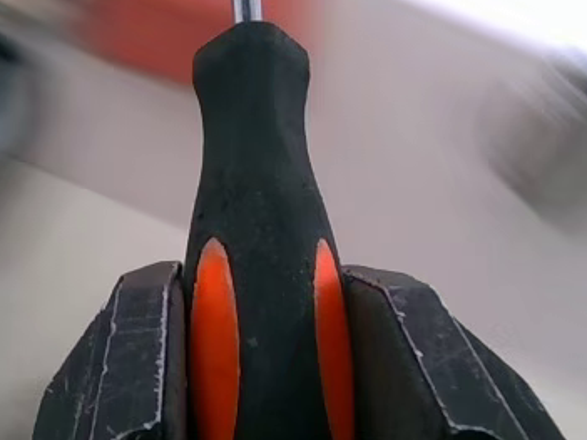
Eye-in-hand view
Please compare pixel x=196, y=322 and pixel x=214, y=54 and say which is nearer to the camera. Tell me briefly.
Pixel x=196, y=322 is nearer the lens.
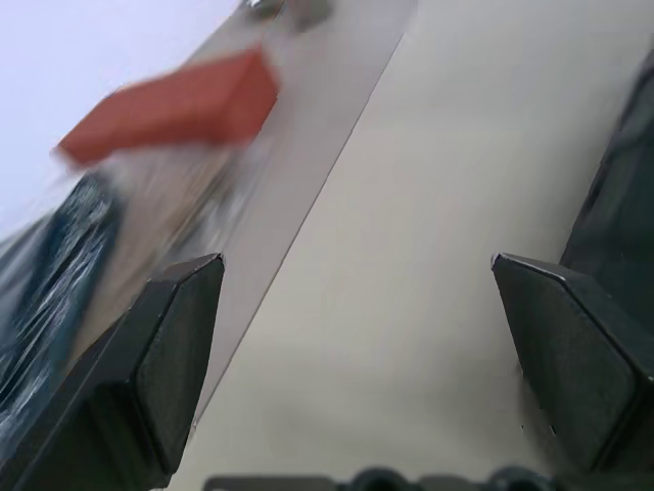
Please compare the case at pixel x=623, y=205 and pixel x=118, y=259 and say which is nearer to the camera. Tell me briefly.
The case at pixel x=623, y=205 is nearer the lens.
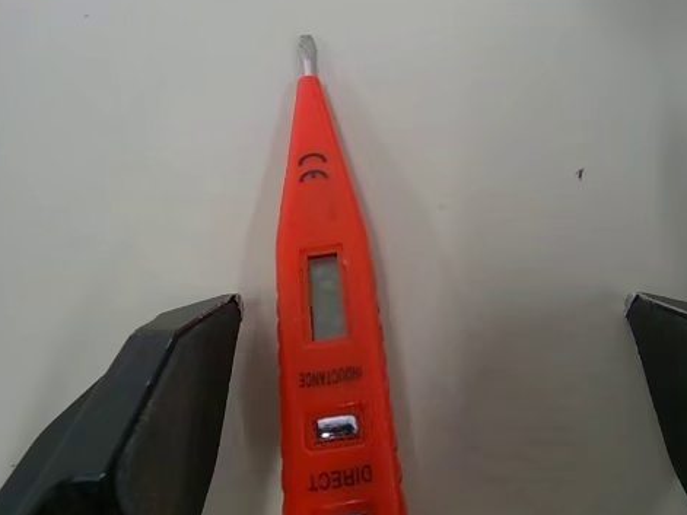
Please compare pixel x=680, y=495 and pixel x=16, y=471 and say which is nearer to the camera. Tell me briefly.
Pixel x=16, y=471 is nearer the lens.
